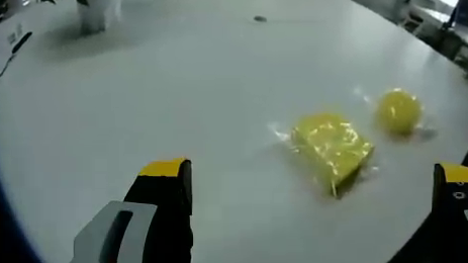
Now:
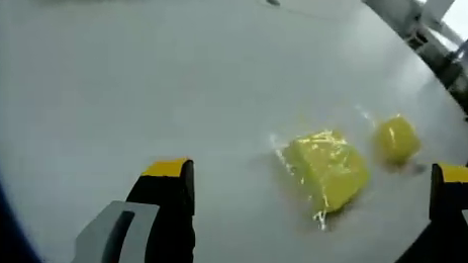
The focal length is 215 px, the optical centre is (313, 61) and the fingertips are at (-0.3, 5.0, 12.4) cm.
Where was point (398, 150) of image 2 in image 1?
[399, 120]
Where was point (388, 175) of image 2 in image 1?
[395, 145]
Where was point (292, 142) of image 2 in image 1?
[291, 127]
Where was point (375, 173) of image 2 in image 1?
[381, 145]
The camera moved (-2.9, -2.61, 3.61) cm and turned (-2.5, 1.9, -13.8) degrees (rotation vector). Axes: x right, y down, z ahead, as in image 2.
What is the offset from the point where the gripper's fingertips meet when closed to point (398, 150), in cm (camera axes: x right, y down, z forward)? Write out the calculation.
Match in image 1: (399, 120)
Lens distortion: too large to triangulate
Depth ≈ 29.2 cm
Right of the camera ≈ 13.1 cm
Down from the camera ≈ 13.6 cm
Offset = (right, down, depth) − fingertips = (13.1, 13.6, 29.2) − (-0.3, 5.0, 12.4) = (13.4, 8.6, 16.8) cm
Would closing now pinch that exact spot? no
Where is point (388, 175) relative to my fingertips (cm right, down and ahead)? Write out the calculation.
Match in image 1: (395, 145)
Lens distortion: too large to triangulate
Depth ≈ 28.5 cm
Right of the camera ≈ 11.7 cm
Down from the camera ≈ 17.6 cm
Offset = (right, down, depth) − fingertips = (11.7, 17.6, 28.5) − (-0.3, 5.0, 12.4) = (12.0, 12.6, 16.1) cm
Would closing now pinch that exact spot? no
